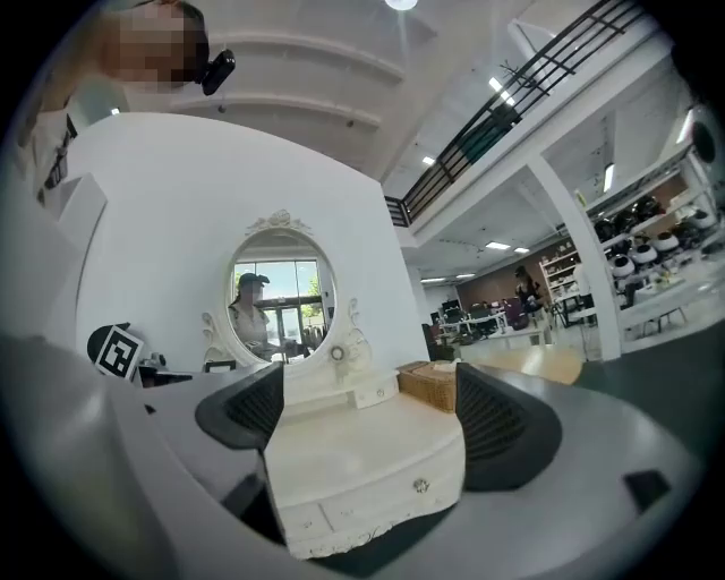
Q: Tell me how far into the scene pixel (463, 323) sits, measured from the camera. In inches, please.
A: 212.0 in.
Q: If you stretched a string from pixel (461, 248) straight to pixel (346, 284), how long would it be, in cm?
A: 445.9 cm.
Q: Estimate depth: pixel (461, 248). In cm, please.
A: 420.7 cm.
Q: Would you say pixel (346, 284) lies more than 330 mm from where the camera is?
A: Yes.
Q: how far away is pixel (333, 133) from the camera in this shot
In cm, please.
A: 358.7 cm.
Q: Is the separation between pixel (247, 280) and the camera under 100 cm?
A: Yes.
